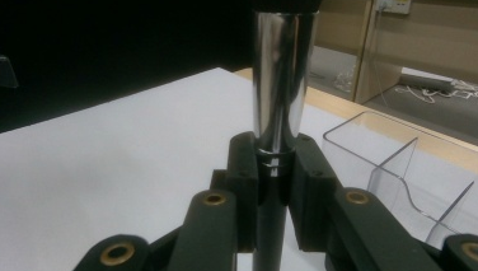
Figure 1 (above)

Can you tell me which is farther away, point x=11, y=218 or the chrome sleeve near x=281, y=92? Farther: point x=11, y=218
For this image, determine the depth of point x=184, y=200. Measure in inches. The depth is 11.3 inches.
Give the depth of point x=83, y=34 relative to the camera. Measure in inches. Close to 24.6 inches.
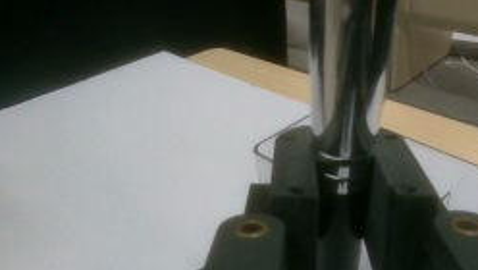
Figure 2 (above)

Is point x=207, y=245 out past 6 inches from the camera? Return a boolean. true
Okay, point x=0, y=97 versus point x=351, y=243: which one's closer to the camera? I'd say point x=351, y=243.
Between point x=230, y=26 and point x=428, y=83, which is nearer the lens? Point x=230, y=26.
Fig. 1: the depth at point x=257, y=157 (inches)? Close to 3.3 inches.
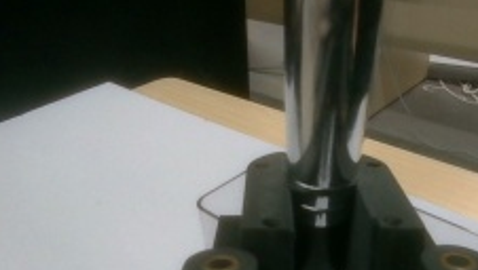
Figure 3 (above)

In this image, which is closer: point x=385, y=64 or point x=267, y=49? Point x=385, y=64 is in front.
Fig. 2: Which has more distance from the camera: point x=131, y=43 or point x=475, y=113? point x=475, y=113
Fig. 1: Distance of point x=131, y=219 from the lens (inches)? Approximately 10.6 inches.
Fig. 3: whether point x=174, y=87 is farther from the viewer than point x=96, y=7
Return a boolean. false
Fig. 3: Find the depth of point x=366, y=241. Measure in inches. Maybe 3.0 inches.
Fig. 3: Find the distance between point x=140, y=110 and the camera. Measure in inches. 21.4 inches from the camera.
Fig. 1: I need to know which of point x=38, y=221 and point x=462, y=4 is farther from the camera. Point x=462, y=4 is more distant.
